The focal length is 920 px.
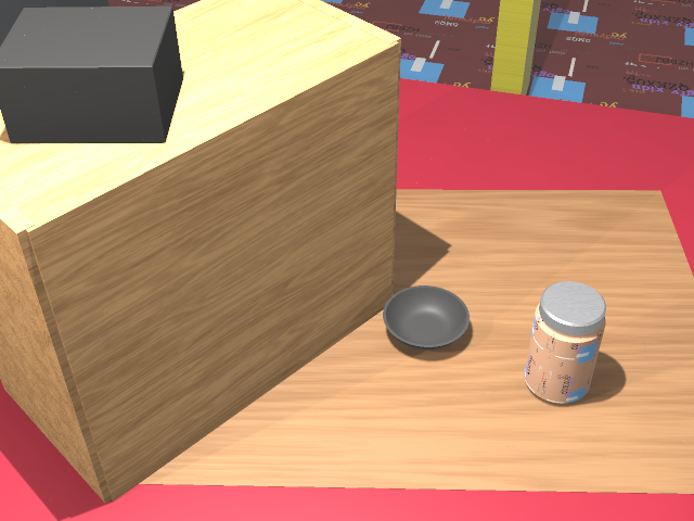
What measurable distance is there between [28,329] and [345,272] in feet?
1.020

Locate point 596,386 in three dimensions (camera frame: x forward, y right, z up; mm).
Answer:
(892, 242, -122)

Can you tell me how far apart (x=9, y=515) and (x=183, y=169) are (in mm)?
359

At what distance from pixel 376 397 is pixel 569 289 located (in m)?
0.209

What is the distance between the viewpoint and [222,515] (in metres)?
0.790

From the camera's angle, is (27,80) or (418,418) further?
(418,418)

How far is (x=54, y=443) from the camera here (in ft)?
2.749

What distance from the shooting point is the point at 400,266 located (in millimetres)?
1024

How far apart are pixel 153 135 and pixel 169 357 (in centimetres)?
19.7

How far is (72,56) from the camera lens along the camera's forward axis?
63.5 cm

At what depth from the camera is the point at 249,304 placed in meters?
0.802

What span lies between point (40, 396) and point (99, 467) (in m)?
0.081

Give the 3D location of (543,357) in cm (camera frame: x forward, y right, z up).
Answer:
(84.2, 18.0, -8.9)

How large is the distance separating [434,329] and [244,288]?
24.4 cm

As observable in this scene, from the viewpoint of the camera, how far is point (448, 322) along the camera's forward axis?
0.951 meters

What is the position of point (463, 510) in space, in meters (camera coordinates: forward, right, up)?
(0.792, 0.100, -0.215)

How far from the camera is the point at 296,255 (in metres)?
0.816

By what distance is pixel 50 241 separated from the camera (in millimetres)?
610

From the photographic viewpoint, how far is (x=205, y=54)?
2.502 feet
